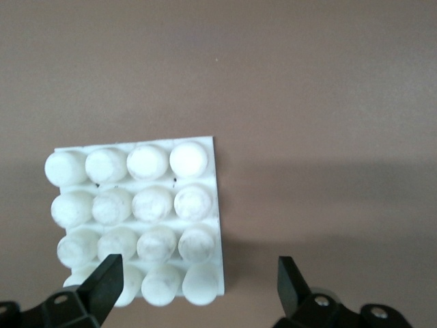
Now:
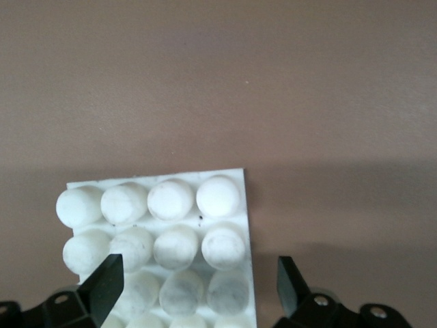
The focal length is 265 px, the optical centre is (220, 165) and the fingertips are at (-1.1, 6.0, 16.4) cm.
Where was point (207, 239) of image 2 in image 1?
[179, 195]
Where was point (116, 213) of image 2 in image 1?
[99, 172]
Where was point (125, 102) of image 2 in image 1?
[108, 76]
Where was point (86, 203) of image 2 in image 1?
[72, 164]
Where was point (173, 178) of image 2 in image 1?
[150, 144]
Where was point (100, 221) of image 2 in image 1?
[85, 183]
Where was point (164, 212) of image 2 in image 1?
[141, 171]
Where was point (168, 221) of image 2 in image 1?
[145, 180]
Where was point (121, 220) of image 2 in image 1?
[103, 178]
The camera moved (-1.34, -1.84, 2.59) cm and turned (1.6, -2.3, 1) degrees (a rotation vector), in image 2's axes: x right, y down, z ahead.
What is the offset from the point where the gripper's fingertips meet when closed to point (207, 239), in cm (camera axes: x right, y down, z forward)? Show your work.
In image 1: (179, 195)
Lens distortion: small
Corrected for the turn = (179, 195) rotated by (-1.6, 2.3, -1) degrees = (190, 203)
Parallax in y = 203 - 239 = -36 px
Pixels from centre = 203 - 165 = 38 px
Depth = (focal length * move down - pixels from centre * move ahead) / parallax = (265 * (-1.84) - 38 * 2.59) / (-36) = (-487.6 - 98.42) / (-36) = -586.02 / (-36) = 16.3 cm
Right of the camera = (x - centre x) * depth / focal length = (207 - 220) * 16.3 / 265 = -0.8 cm
Down from the camera = (y - centre y) * depth / focal length = (239 - 165) * 16.3 / 265 = 4.6 cm
Offset = (right, down, depth) - fingertips = (-0.8, 4.6, 16.3) - (-1.1, 6.0, 16.4) = (0.3, -1.4, -0.1) cm
Would the fingertips close on that exact spot? maybe
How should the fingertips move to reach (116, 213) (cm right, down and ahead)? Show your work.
In image 1: (99, 172)
Lens distortion: small
Corrected for the turn = (99, 172) rotated by (-1.6, 2.3, -1) degrees = (112, 181)
Parallax in y = 181 - 213 = -32 px
Pixels from centre = 181 - 165 = 16 px
Depth = (focal length * move down - pixels from centre * move ahead) / parallax = (265 * (-1.84) - 16 * 2.59) / (-32) = (-487.6 - 41.44) / (-32) = -529.04 / (-32) = 16.5 cm
Right of the camera = (x - centre x) * depth / focal length = (116 - 220) * 16.5 / 265 = -6.5 cm
Down from the camera = (y - centre y) * depth / focal length = (213 - 165) * 16.5 / 265 = 3.0 cm
Offset = (right, down, depth) - fingertips = (-6.5, 3.0, 16.5) - (-1.1, 6.0, 16.4) = (-5.4, -3.0, 0.1) cm
Would the fingertips close on that exact spot? no
